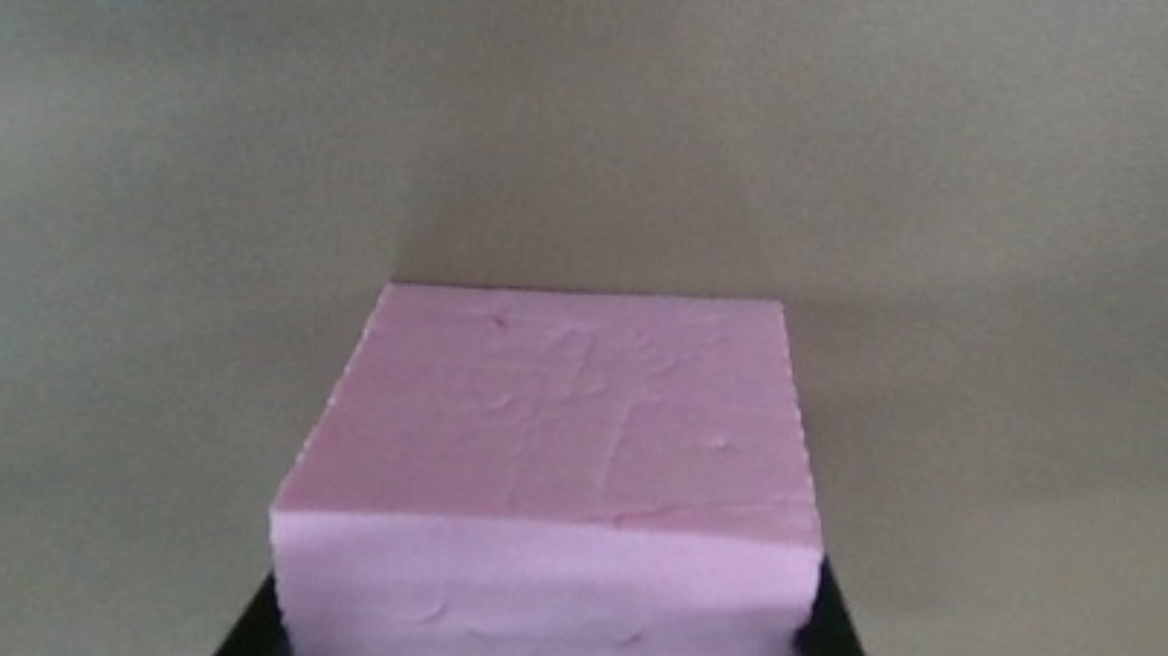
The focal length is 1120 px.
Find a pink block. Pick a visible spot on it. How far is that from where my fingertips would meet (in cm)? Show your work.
Where the fingertips would meet: pixel (552, 599), depth ≈ 16.4 cm
Pink block: pixel (544, 512), depth ≈ 12.3 cm
Ahead = object depth - fingertip depth = 12.3 - 16.4 = -4.1 cm
Right of the fingertips ≈ 0.2 cm
Down from the fingertips ≈ -2.5 cm
Straight-line distance = √(ahead² + right² + down²) = √((-4.1)² + 0.2² + (-2.5)²) = 4.8 cm
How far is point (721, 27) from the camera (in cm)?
16.0
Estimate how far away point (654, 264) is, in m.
0.174
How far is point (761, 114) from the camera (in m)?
0.165
